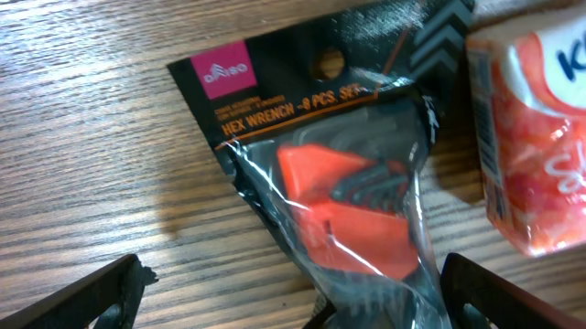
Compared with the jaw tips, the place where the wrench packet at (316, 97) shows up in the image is higher.
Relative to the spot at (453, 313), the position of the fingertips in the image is higher.
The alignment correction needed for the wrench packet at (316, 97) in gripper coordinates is 8 millimetres to the right and 51 millimetres up.
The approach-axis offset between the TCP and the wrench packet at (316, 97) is 20 millimetres.
